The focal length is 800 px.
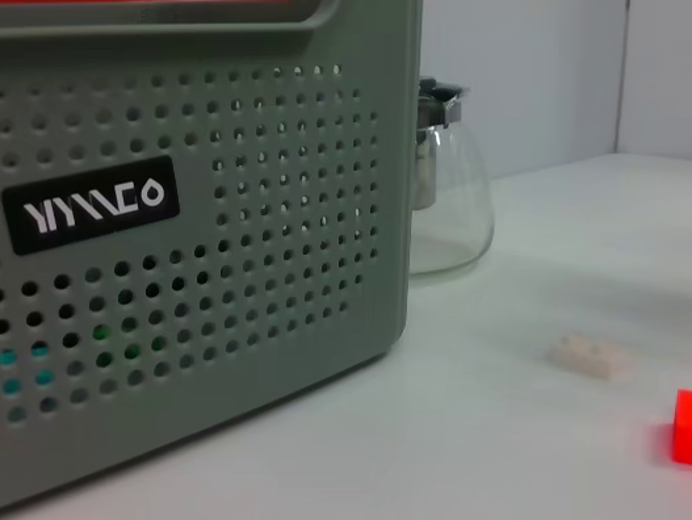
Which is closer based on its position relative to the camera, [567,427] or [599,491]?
[599,491]

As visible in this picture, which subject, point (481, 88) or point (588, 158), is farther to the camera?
point (588, 158)

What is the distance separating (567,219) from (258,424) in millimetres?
406

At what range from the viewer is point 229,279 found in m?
0.307

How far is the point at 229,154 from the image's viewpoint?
0.296 meters

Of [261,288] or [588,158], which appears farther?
[588,158]

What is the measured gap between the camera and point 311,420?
339 mm

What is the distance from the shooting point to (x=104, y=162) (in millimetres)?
264

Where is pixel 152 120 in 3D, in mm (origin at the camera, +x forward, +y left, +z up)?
(273, 65, 47)

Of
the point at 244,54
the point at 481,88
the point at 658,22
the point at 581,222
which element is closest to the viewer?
the point at 244,54

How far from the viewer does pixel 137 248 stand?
0.278 m

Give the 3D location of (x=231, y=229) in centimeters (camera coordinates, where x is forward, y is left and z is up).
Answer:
(30.3, 4.3, 1.2)

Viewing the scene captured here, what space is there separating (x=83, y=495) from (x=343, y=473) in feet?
0.308

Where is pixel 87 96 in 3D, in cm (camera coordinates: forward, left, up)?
(25.6, 8.2, 5.2)

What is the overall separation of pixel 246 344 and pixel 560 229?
0.382 metres

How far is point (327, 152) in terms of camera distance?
1.083 feet

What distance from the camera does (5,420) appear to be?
10.31 inches

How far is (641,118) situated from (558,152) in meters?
0.124

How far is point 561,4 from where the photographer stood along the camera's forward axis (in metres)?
0.833

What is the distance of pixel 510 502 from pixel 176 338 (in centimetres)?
13.4

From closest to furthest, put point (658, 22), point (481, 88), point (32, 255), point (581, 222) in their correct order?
point (32, 255)
point (581, 222)
point (481, 88)
point (658, 22)

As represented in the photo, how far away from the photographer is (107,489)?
0.962 ft

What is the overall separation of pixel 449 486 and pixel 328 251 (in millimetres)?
110
